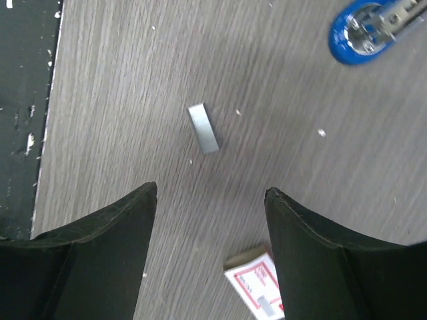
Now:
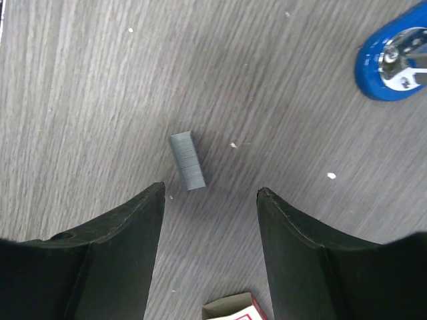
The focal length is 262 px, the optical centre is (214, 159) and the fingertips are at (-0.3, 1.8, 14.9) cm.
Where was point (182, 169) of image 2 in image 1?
[198, 135]
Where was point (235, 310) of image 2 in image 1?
[252, 259]
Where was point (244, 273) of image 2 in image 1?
[257, 229]
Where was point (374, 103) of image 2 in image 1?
[348, 69]
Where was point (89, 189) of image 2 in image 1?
[124, 158]
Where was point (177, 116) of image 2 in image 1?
[191, 91]
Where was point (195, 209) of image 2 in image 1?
[211, 170]
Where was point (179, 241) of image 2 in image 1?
[199, 200]
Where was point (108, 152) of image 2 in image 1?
[139, 126]
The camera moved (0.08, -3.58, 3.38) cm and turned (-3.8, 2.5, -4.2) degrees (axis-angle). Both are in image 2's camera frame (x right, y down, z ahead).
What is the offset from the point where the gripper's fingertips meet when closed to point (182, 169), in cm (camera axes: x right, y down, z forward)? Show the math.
Match in image 1: (198, 135)
Lens distortion: small
Corrected for the turn = (198, 135) rotated by (3.8, -2.5, 4.2) degrees = (189, 116)
Shift in y = 116 − 169 = -53 px
Pixels from centre = 116 − 159 = -43 px
Depth = (focal length × move down − pixels from centre × move ahead) / shift = (262 × (-3.58) − (-43) × 3.38) / (-53) = (-937.96 − (-145.34)) / (-53) = -792.62 / (-53) = 15.0 cm
Right of the camera = (x − centre x) × depth / focal length = (182 − 214) × 15.0 / 262 = -1.8 cm
Down from the camera = (y − centre y) × depth / focal length = (169 − 159) × 15.0 / 262 = 0.6 cm
From the fingertips = (right, down, depth) − fingertips = (-1.8, 0.6, 15.0) − (-0.3, 1.8, 14.9) = (-1.5, -1.2, 0.1) cm
Would the fingertips close on that exact spot? maybe
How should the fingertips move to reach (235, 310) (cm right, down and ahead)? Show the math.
Match in image 1: (252, 259)
Lens distortion: small
Corrected for the turn = (252, 259) rotated by (3.8, -2.5, 4.2) degrees = (233, 241)
Shift in y = 241 − 310 = -69 px
Pixels from centre = 241 − 159 = 82 px
Depth = (focal length × move down − pixels from centre × move ahead) / shift = (262 × (-3.58) − 82 × 3.38) / (-69) = (-937.96 − 277.16) / (-69) = -1215.12 / (-69) = 17.6 cm
Right of the camera = (x − centre x) × depth / focal length = (235 − 214) × 17.6 / 262 = 1.4 cm
Down from the camera = (y − centre y) × depth / focal length = (310 − 159) × 17.6 / 262 = 10.1 cm
From the fingertips = (right, down, depth) − fingertips = (1.4, 10.1, 17.6) − (-0.3, 1.8, 14.9) = (1.7, 8.3, 2.7) cm
Would the fingertips close on that exact spot? no
